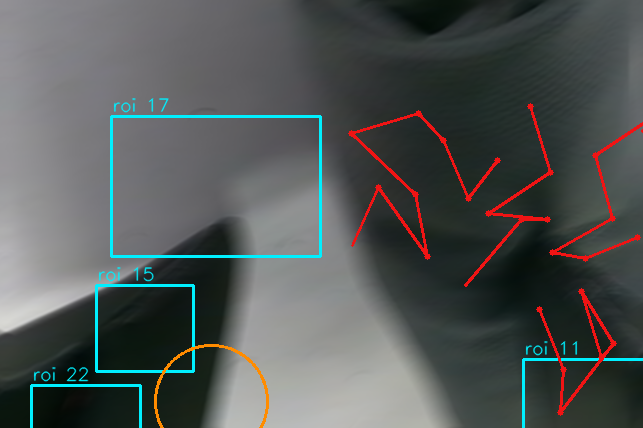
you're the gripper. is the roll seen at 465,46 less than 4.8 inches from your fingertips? Yes
